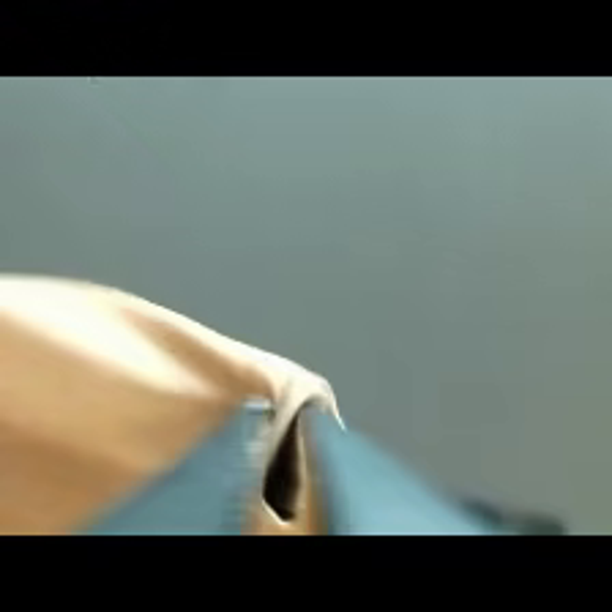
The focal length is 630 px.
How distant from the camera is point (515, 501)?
0.31 metres

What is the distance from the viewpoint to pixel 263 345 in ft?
1.02

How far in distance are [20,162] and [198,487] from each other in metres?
0.26

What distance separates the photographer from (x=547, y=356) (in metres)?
0.32

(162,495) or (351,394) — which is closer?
(162,495)

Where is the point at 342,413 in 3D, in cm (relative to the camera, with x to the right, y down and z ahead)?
(3.8, 3.7, 30.8)

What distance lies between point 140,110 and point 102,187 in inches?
1.78

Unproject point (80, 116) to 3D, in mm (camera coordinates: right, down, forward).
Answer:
(-95, -114, 321)

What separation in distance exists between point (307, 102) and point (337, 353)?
133 millimetres

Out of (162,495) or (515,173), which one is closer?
(162,495)

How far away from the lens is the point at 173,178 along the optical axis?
12.53 inches

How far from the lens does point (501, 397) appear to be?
312 millimetres

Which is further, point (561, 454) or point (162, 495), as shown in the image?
point (561, 454)

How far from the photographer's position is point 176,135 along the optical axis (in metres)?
0.32

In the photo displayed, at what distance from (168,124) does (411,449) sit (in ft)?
0.67

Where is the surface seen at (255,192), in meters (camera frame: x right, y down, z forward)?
(-0.005, -0.075, 0.319)

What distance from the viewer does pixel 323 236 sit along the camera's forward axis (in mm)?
317

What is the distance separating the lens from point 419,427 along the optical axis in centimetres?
30.9

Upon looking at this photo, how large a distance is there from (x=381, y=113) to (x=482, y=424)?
0.553 feet

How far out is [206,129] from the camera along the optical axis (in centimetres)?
32.3

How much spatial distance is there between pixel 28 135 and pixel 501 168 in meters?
0.24
